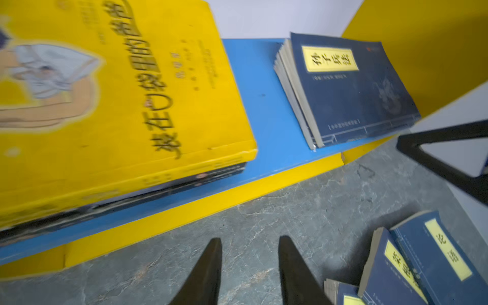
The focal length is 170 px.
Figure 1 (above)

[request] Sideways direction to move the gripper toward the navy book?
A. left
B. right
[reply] B. right
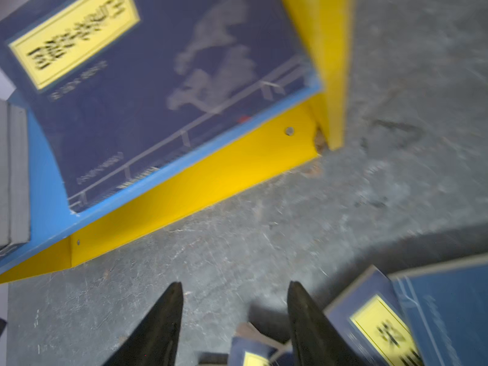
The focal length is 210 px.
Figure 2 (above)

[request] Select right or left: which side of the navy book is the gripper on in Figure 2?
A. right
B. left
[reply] A. right
